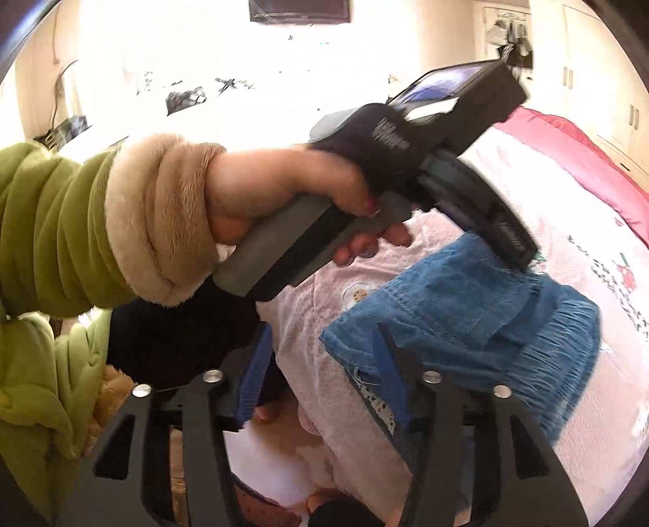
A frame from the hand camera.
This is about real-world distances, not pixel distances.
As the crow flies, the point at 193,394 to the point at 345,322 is 12.4cm.
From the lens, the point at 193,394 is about 6.4cm away.
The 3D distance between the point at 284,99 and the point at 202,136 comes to 53.6cm.
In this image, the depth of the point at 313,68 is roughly 120.5cm.
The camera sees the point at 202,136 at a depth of 107.3cm.
